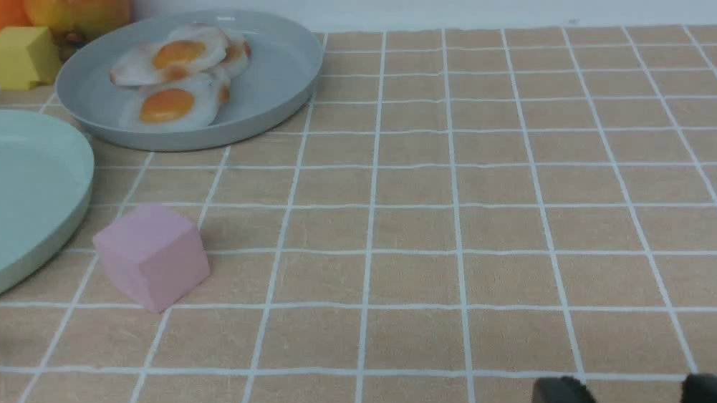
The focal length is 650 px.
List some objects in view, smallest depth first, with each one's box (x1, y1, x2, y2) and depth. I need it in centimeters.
- pink cube: [92, 204, 210, 313]; 29.8 cm
- fried egg: [120, 68, 230, 132]; 43.7 cm
- fried egg: [110, 24, 230, 87]; 47.5 cm
- gray plate: [56, 9, 323, 151]; 47.9 cm
- fried egg: [218, 29, 251, 79]; 49.3 cm

